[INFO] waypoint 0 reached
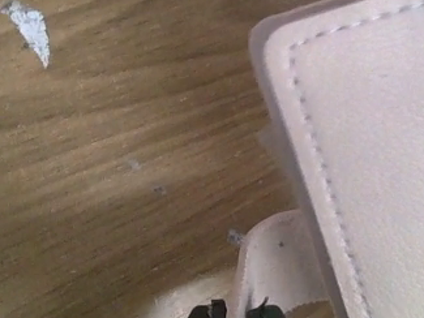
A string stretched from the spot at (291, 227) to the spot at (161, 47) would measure 0.053 m.
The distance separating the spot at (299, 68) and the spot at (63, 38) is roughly 0.060 m.
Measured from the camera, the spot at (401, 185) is 0.079 m away.
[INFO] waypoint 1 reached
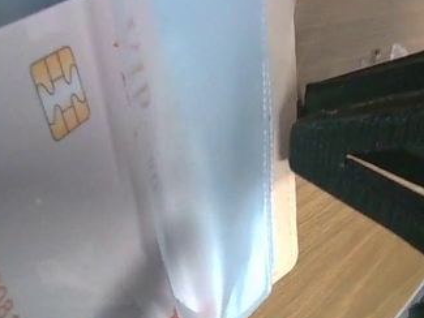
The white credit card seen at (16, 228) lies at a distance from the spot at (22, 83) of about 0.019 m.
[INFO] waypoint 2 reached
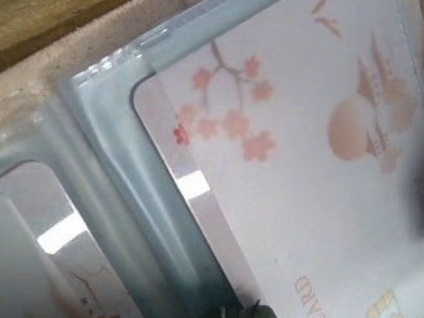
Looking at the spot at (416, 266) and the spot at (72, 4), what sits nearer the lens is the spot at (72, 4).
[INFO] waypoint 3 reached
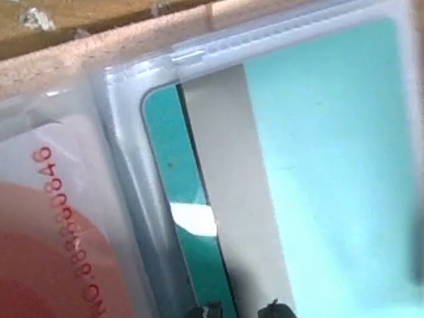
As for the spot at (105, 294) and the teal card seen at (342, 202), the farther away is the teal card seen at (342, 202).
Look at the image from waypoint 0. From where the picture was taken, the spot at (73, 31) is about 0.113 m away.
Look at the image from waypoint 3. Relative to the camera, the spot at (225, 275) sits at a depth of 0.094 m.
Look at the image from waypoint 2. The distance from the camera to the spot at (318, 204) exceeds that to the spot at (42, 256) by 0.027 m.
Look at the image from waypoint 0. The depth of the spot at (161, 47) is 0.121 m.
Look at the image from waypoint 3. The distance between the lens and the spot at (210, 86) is 0.086 m.
